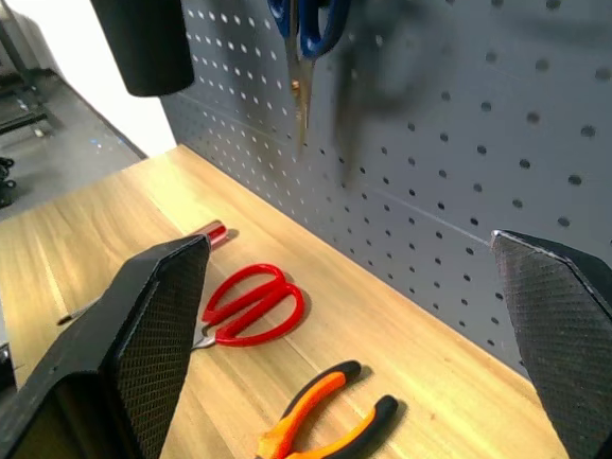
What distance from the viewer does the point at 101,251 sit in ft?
1.629

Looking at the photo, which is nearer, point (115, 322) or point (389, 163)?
point (115, 322)

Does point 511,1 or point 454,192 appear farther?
point 454,192

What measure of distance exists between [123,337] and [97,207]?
0.584m

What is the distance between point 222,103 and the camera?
470 millimetres

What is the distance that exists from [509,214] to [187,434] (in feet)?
0.867

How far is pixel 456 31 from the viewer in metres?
0.197

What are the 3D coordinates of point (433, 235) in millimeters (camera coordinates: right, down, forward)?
(90, 4, 293)

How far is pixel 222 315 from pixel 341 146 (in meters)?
0.180

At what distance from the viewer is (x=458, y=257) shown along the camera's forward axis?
28.3 centimetres

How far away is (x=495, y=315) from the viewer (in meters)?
0.282

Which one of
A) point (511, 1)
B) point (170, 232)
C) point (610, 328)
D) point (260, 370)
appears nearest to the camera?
point (610, 328)

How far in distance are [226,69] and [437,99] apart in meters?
0.260

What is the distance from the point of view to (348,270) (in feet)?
1.325

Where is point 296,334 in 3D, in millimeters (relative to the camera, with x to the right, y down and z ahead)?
(-8, 89, 357)

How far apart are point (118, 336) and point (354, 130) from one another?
26.1 cm

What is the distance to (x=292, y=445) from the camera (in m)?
0.279

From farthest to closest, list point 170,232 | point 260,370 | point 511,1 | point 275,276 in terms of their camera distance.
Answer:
point 170,232 > point 275,276 > point 260,370 > point 511,1

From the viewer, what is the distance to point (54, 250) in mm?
514

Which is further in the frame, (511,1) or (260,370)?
(260,370)

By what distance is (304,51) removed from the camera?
0.766 feet

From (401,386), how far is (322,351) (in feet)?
0.223

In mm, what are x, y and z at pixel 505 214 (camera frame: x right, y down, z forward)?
(112, -8, 233)
